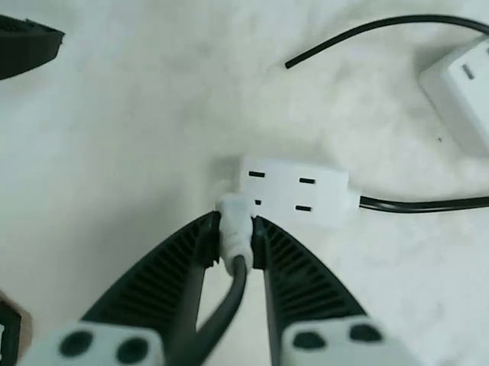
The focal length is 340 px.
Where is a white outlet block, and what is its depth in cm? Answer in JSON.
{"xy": [293, 191], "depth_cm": 16.0}
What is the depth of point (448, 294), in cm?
16.5
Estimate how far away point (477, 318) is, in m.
0.165
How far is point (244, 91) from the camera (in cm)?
16.6
